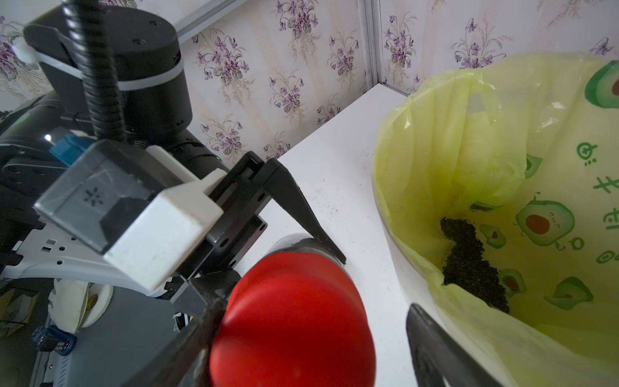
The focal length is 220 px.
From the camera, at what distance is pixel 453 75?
0.819 ft

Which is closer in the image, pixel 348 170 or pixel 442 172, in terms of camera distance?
pixel 442 172

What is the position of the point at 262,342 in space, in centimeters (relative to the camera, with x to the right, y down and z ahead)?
(-1.8, 5.0, 7.7)

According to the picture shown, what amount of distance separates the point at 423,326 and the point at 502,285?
1.241 feet

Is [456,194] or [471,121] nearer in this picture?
[471,121]

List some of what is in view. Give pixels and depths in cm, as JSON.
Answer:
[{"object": "lid", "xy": [295, 318], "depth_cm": 7.8}, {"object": "yellow-green avocado liner", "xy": [469, 134], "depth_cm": 28.3}]

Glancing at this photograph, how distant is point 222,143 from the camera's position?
0.671 meters

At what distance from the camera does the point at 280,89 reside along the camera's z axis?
66.9 cm

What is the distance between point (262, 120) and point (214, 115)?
0.145 metres

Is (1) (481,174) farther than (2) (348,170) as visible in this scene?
No

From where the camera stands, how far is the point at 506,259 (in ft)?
1.132

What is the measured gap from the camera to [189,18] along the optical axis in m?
0.457

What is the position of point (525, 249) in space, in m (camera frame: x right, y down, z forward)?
(0.314, 0.078, 0.318)

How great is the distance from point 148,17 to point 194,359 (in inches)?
7.09

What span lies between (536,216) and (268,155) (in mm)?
684

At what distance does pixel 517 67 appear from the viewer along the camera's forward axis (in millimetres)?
226

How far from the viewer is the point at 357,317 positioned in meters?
0.081

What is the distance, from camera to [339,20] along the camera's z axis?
63.7cm
